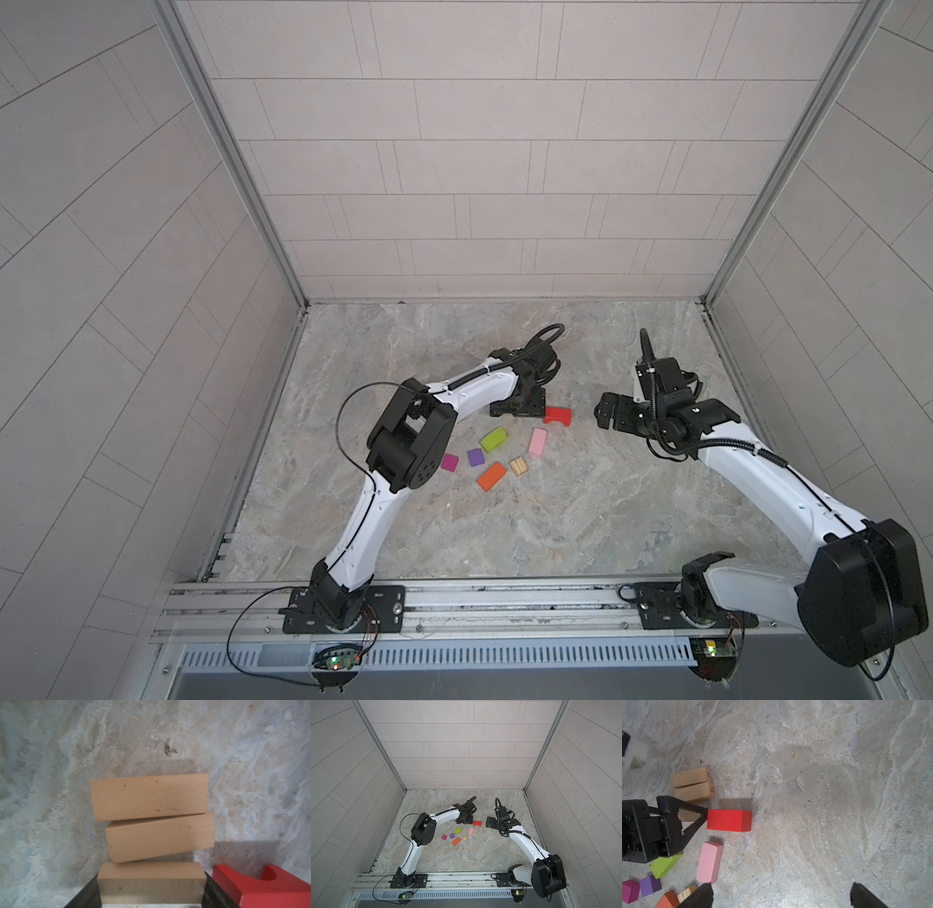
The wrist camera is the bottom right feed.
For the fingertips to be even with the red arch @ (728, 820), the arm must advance 4.7 inches.
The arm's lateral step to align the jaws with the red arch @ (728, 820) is 3.0 inches left.
